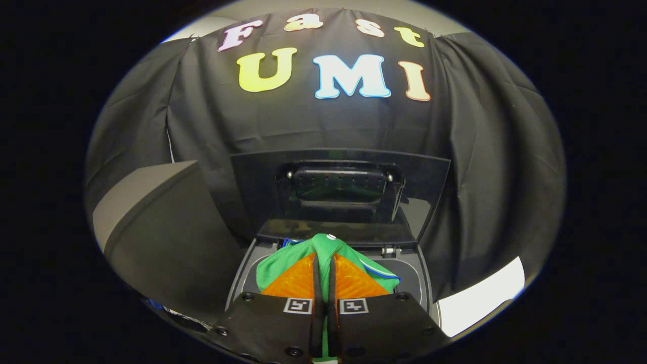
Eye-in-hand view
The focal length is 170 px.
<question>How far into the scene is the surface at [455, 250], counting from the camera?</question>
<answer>That's 63.7 cm.</answer>
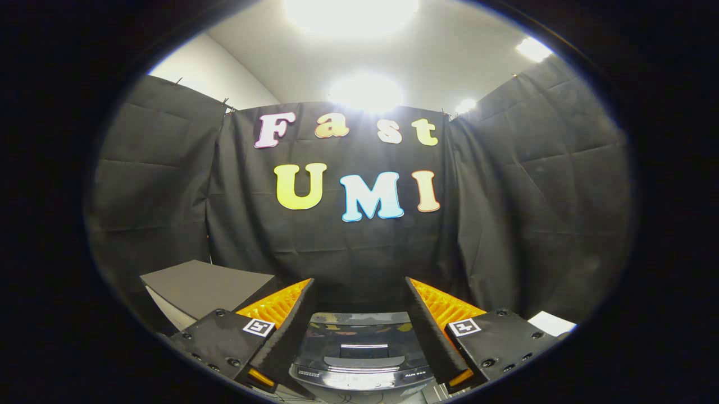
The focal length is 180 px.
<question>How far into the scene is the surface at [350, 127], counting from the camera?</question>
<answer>That's 114.8 cm.</answer>
